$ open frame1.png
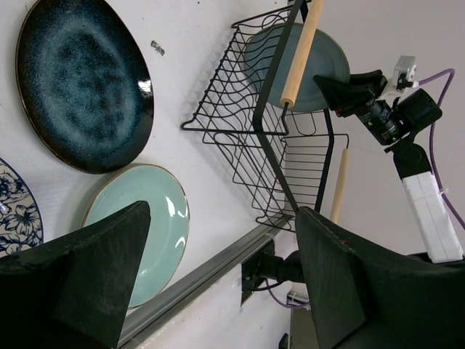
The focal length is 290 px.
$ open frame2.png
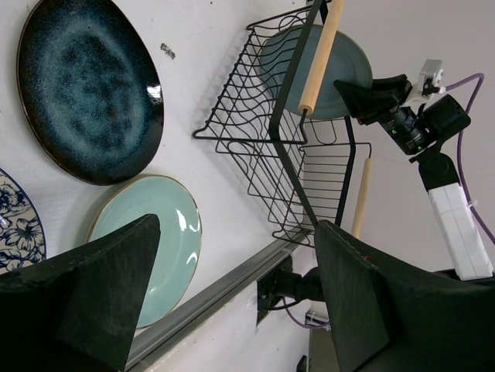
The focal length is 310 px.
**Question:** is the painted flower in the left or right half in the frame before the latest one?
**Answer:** left

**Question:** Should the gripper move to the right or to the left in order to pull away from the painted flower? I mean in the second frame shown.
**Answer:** right

